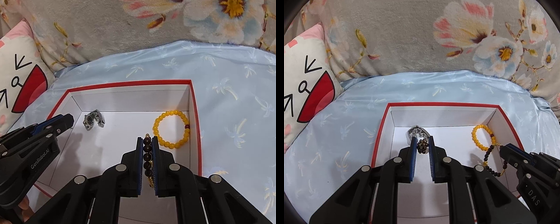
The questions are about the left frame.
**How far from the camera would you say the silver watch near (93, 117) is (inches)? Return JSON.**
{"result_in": 10.0}

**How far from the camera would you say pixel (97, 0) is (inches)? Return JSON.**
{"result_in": 9.3}

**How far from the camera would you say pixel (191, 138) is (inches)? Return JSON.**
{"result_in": 6.3}

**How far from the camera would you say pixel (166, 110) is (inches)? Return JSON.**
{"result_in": 8.9}

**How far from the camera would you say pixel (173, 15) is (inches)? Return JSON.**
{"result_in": 10.0}

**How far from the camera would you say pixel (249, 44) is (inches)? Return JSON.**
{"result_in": 9.6}

